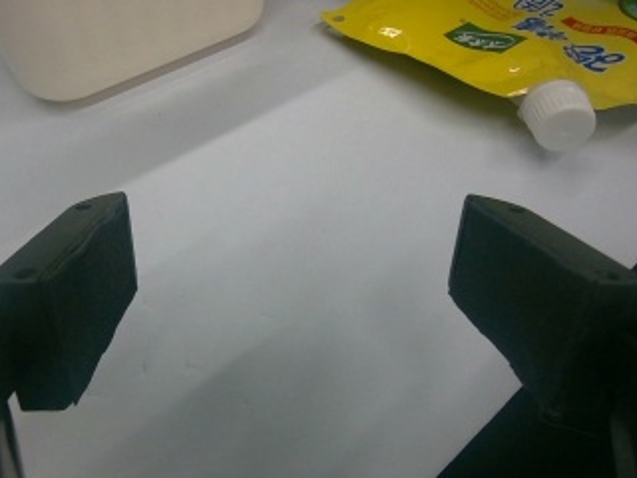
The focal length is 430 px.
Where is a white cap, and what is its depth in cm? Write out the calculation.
Pixel: (556, 110)
Edge pixels: (540, 85), (578, 143)
Apparent span = sqrt((578 - 540)^2 + (143 - 85)^2) = 69 px
Physical span: about 2.7 cm
Distance from the camera = focal length * physical span / apparent span = 430 * 2.7 / 69 = 16.8 cm
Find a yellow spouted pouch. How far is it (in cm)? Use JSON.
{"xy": [570, 54], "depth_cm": 19.4}
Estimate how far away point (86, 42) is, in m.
0.18
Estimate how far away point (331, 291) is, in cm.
13.8
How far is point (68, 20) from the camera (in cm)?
16.7
